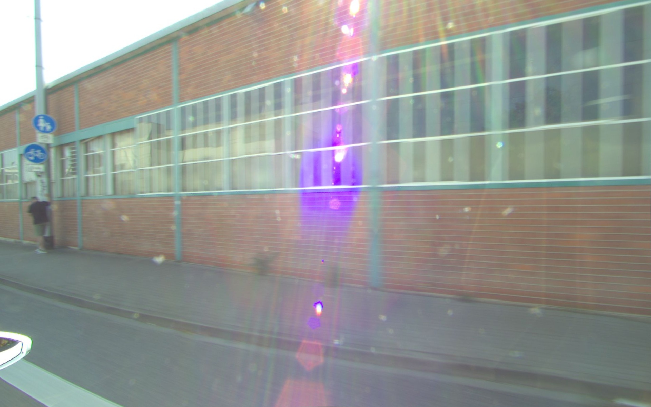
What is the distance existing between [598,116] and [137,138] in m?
9.48

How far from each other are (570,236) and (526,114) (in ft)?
5.77

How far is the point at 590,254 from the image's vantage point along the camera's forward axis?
161 inches

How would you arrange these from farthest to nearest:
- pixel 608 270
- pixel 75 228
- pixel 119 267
pixel 75 228 → pixel 119 267 → pixel 608 270

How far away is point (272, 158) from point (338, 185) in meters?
1.34

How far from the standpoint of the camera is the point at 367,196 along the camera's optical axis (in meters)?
5.26

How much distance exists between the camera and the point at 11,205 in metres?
13.9

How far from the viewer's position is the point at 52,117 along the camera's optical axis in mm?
10783

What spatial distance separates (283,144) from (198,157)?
9.34 feet

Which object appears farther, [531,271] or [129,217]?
[129,217]

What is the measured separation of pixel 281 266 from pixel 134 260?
442 centimetres

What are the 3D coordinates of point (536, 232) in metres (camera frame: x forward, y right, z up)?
(4.30, 2.72, -0.28)

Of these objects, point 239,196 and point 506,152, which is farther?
point 239,196

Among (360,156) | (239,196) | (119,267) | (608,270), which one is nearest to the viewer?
(608,270)

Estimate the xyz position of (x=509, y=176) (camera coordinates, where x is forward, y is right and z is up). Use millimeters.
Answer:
(4773, 2632, 452)

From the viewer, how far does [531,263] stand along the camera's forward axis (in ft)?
14.2

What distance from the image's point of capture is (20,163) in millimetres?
13902

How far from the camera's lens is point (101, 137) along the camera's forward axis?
398 inches

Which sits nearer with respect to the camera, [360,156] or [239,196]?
[360,156]

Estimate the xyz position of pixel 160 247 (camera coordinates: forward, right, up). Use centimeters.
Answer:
(826, -410, -89)

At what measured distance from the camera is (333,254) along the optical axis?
5.64 metres

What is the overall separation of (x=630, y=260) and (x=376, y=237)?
3.07 metres

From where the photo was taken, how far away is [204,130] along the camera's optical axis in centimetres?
728
